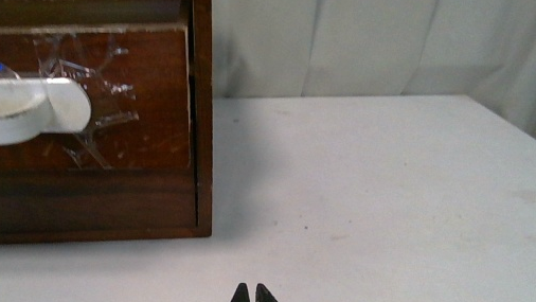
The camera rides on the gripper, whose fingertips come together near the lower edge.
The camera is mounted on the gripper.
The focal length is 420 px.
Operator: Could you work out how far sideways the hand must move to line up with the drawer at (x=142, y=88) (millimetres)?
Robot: left: 43 millimetres
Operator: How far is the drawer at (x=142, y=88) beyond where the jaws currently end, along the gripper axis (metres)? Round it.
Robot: 0.15 metres
